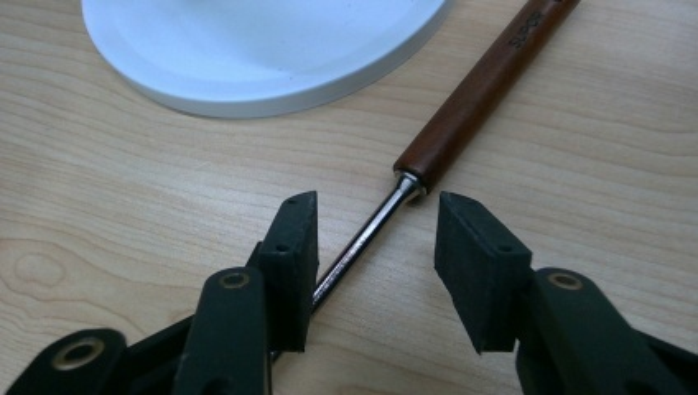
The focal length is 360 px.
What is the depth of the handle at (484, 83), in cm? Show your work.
Actual size ≈ 1.5 cm
Endpoints: (471, 73), (502, 98)
Size in pixels = √((502 − 471)² + (98 − 73)²) = 40 px
Depth = focal length × actual size / size in pixels = 360 × 1.5 / 40 = 13.5 cm
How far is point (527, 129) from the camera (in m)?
0.14
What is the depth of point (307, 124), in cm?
15.8
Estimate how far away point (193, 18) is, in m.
0.18
